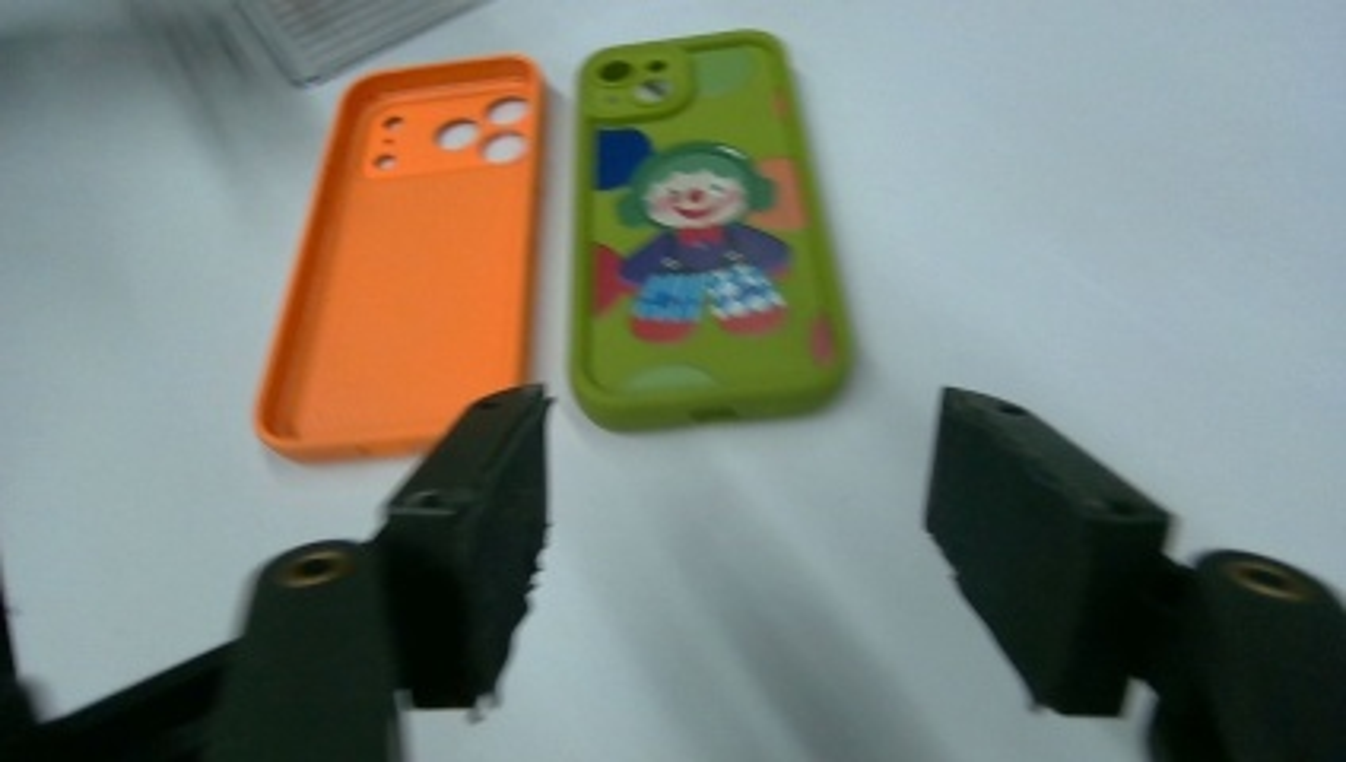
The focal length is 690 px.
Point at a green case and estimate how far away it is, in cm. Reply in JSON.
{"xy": [709, 309], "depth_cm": 19.0}
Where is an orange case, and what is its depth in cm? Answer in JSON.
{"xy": [404, 319], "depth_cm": 21.2}
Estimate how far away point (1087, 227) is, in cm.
20.3
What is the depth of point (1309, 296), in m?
0.183
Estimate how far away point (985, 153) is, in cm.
22.2
